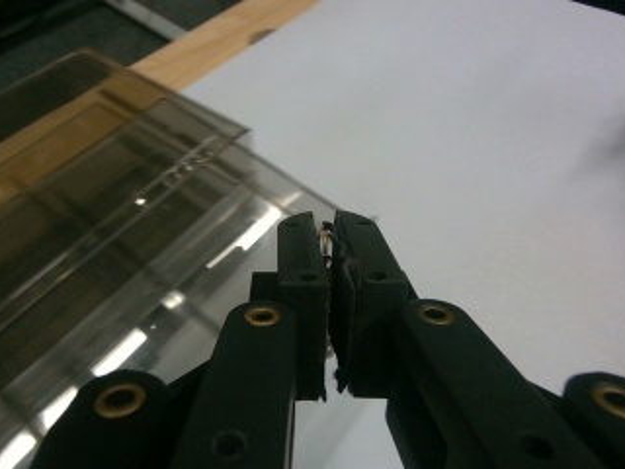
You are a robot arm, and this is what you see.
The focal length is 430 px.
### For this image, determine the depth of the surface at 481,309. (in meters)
0.28

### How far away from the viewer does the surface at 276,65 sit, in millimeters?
416

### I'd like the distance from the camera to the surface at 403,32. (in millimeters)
455

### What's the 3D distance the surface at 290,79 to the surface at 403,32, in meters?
0.14

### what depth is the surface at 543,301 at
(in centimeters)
28

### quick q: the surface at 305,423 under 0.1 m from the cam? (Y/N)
N

